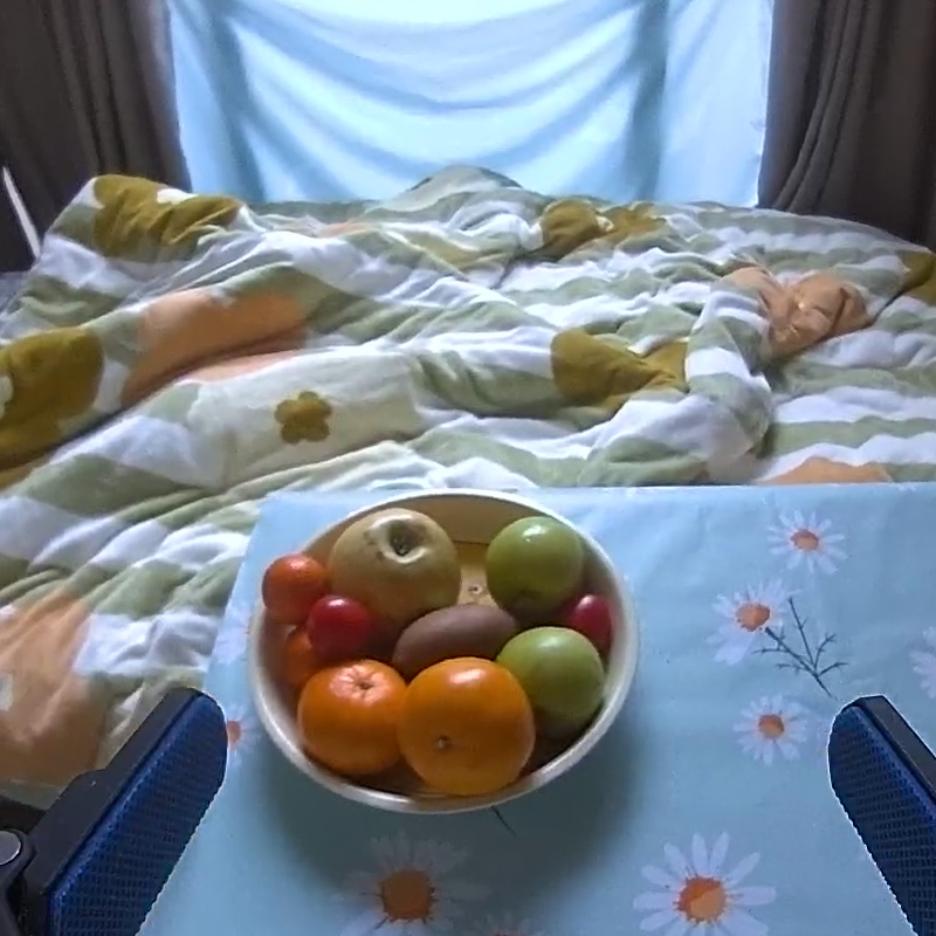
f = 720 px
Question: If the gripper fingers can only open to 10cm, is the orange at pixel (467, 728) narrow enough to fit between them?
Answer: yes

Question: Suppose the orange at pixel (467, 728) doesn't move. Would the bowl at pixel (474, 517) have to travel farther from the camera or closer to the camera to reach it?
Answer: closer

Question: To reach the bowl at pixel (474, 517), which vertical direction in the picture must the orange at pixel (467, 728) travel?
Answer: up

